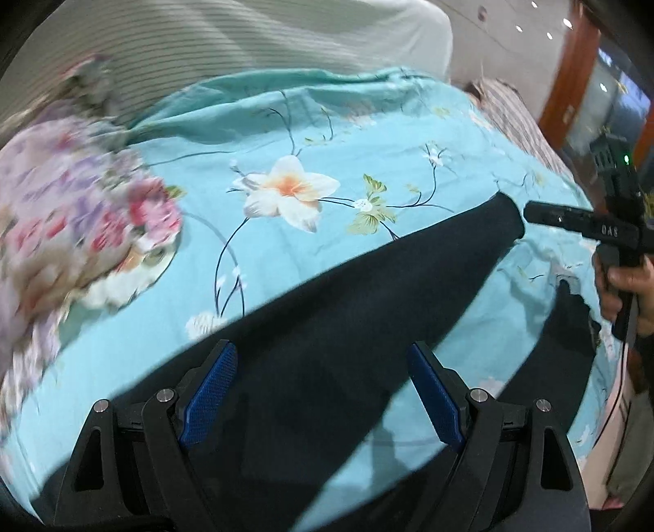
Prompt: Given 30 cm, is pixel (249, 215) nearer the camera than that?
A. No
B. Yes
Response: B

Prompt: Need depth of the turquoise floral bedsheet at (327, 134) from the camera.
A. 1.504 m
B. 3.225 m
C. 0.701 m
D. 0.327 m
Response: D

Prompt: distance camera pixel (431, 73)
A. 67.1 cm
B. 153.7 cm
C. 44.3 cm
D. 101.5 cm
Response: C

